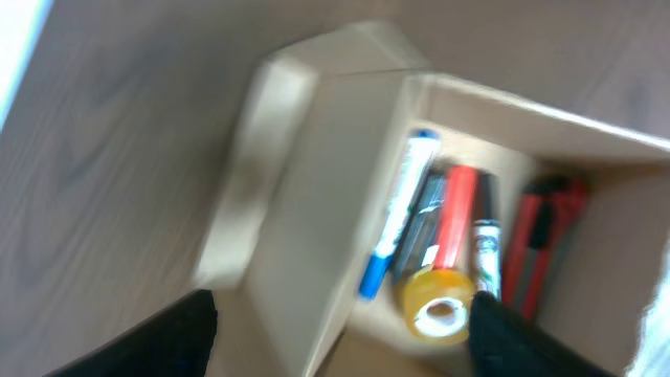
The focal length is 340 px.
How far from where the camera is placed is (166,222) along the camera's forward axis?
12.64 inches

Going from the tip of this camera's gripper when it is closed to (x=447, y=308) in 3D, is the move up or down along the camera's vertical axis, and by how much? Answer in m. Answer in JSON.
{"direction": "down", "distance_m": 0.052}

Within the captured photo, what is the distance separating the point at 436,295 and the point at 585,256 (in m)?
0.10

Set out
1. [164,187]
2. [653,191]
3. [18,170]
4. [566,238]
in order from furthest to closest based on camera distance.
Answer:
[18,170]
[164,187]
[566,238]
[653,191]

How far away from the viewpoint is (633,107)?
0.24 meters

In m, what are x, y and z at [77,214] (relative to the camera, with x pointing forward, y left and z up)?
(0.341, 0.263, -0.025)

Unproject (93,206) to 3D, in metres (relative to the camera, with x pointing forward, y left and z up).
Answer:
(0.337, 0.245, -0.017)

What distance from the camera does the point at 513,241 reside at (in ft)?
0.84

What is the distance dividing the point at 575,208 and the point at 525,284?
0.07m

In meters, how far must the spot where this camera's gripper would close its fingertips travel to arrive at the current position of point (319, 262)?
0.10

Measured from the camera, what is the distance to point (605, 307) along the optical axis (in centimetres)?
18.0

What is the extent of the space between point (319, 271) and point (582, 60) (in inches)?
9.80

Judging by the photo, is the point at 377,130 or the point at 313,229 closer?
the point at 377,130

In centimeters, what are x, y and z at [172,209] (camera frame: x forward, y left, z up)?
(32.0, 15.6, -1.9)

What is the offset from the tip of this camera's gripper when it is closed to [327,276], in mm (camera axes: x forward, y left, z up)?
(91, 5, -14)

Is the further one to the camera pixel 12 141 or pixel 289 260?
pixel 12 141

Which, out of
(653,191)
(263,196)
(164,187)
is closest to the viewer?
(653,191)

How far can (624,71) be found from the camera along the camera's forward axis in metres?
0.25

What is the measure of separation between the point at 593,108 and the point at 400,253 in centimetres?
18.1

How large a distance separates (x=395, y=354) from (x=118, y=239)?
0.28 metres

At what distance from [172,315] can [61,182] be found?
367mm

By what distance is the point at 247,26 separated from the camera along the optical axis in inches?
12.15

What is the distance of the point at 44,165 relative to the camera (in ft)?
1.15

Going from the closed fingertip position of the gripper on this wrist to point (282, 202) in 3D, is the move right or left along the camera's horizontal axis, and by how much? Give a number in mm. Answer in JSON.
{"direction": "left", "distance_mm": 42}

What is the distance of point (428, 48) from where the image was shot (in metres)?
0.28

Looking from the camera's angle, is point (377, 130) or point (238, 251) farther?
point (238, 251)

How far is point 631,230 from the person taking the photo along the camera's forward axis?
18.4 cm
